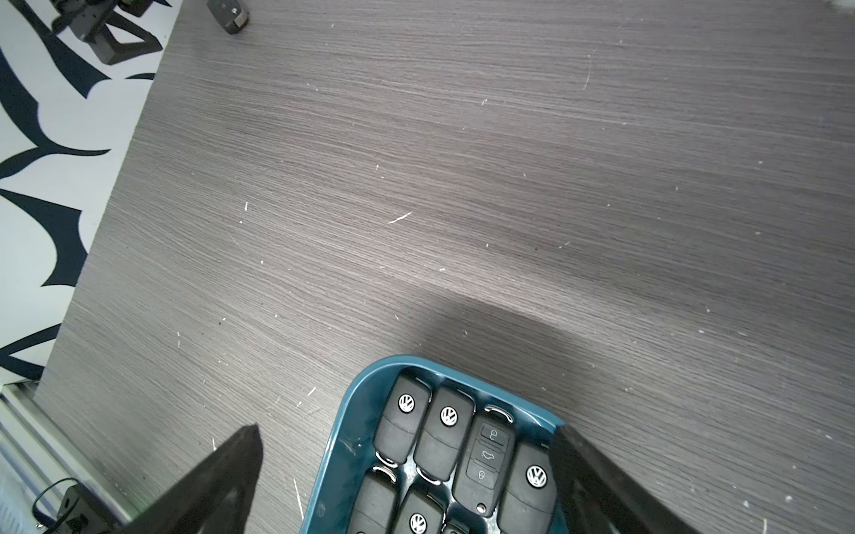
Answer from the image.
Before I pick it up, is the car key near <452, 406> wider than 4.7 cm? Write 1 for yes and 0 for no.
0

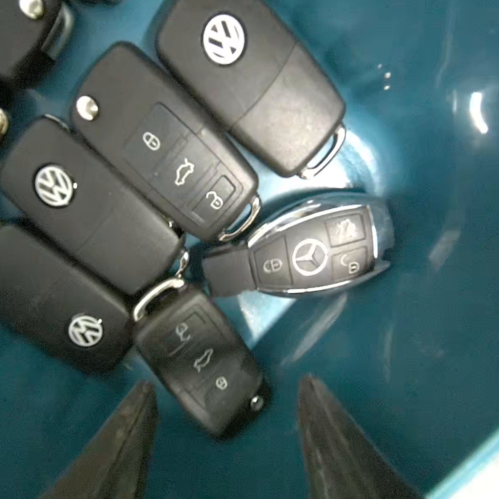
Before I pick it up, is the black car key near <139, 119> wider than 7 cm? Write 1 for yes and 0 for no.
0

